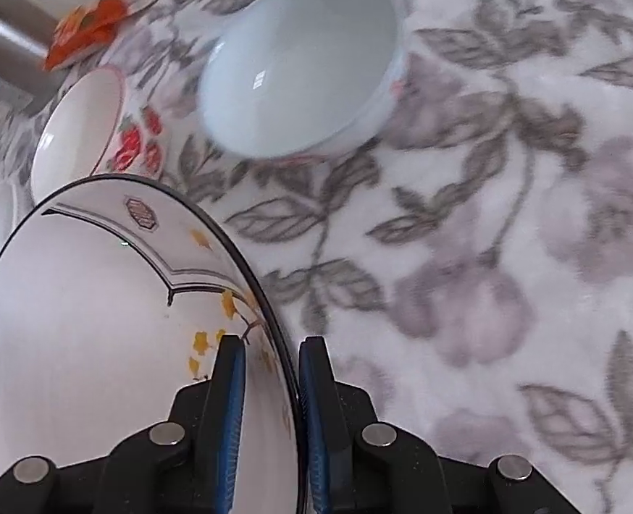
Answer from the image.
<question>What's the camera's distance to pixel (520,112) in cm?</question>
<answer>18.8</answer>
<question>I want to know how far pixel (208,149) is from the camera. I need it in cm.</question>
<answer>28.1</answer>
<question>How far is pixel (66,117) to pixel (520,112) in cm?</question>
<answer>31.8</answer>
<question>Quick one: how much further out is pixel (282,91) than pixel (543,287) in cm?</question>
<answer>6.1</answer>
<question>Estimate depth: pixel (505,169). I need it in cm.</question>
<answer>18.9</answer>
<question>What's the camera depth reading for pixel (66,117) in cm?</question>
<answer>30.0</answer>
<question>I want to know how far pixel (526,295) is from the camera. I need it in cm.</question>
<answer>17.3</answer>
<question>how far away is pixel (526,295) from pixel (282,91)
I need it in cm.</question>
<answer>16.1</answer>
